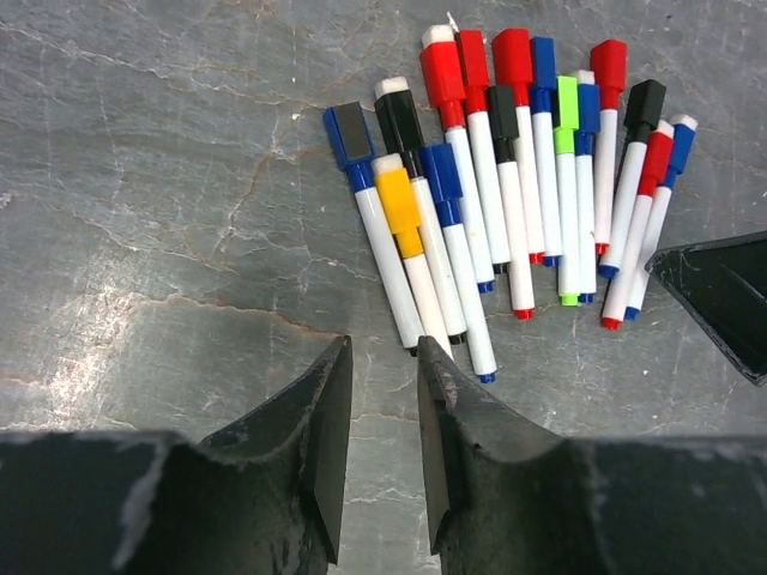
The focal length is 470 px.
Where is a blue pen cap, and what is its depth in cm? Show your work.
Position in the image: (438, 158)
Endpoints: (434, 146), (455, 223)
Apparent size = √((455 − 434)² + (223 − 146)²) = 80 px
Real size ≈ 3.3 cm
Depth = focal length × real size / apparent size = 470 × 3.3 / 80 = 19.4 cm
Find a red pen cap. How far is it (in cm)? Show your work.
Position in the image: (512, 56)
Endpoints: (509, 29), (518, 106)
Apparent size = √((518 − 509)² + (106 − 29)²) = 78 px
Real size ≈ 3.3 cm
Depth = focal length × real size / apparent size = 470 × 3.3 / 78 = 19.9 cm
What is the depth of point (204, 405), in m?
0.170
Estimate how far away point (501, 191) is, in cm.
21.0
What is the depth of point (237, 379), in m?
0.174
